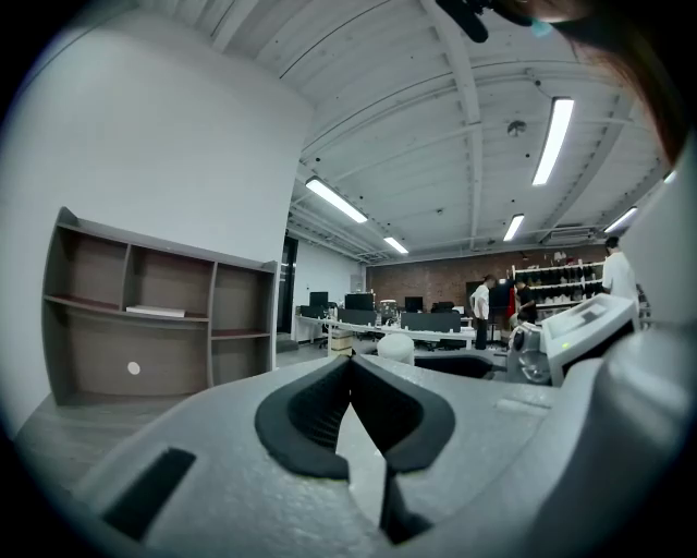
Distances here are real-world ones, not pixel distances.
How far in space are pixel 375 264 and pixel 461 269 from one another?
2.741 meters

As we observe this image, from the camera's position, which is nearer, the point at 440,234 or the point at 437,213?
the point at 437,213

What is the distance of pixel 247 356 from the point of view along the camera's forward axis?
2.174 ft

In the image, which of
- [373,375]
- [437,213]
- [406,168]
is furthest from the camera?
[437,213]

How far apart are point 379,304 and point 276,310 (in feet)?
6.992

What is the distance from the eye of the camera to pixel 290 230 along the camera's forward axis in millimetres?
3471

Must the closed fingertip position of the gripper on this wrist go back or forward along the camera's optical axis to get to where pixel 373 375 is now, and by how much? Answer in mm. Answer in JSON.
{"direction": "back", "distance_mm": 27}

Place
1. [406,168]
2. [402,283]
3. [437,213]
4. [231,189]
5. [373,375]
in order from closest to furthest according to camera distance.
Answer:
[373,375]
[231,189]
[406,168]
[437,213]
[402,283]

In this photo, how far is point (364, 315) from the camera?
2.700 metres

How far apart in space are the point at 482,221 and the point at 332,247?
3863 mm

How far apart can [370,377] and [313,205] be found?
124.49 inches

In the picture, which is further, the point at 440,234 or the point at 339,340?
the point at 440,234

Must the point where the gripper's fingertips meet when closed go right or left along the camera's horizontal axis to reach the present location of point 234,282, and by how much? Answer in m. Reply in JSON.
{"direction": "left", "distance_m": 0.525}

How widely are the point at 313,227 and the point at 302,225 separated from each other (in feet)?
0.876

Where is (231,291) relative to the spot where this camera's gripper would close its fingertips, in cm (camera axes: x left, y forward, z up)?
(53.4, 53.4, -2.0)

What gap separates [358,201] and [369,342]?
3.642 meters

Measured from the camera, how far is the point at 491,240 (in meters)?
3.502

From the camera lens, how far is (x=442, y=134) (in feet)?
3.953

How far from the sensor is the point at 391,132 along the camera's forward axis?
142.0 centimetres

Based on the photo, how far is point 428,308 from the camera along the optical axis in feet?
15.226

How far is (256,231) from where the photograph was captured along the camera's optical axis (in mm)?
752

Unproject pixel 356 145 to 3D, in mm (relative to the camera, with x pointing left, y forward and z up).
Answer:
(-95, 1633, 1527)

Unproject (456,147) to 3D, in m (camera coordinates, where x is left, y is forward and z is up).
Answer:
(-1.298, 1.456, 1.532)

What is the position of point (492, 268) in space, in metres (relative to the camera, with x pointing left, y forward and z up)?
(-4.080, 3.764, 0.186)

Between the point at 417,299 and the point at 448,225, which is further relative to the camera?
the point at 417,299

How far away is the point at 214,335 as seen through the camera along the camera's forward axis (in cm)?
48.5

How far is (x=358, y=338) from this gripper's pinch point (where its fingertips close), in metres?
5.075
